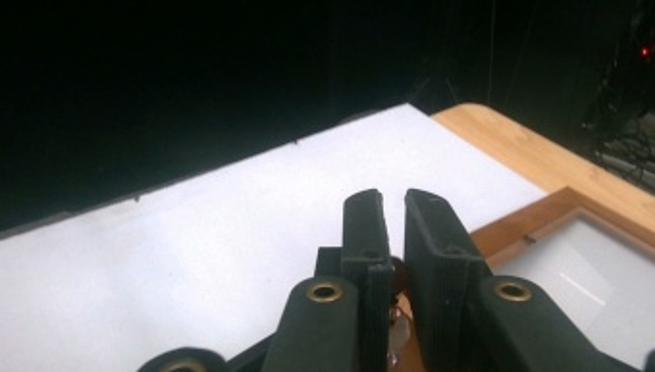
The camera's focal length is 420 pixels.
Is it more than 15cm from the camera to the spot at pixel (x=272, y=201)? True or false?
true
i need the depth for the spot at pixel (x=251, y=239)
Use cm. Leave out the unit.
26.7
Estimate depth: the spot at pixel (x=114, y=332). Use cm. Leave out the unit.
21.3
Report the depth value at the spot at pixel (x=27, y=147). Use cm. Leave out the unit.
94.7
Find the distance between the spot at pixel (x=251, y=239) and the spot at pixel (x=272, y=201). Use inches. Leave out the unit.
1.5
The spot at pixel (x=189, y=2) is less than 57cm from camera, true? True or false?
false
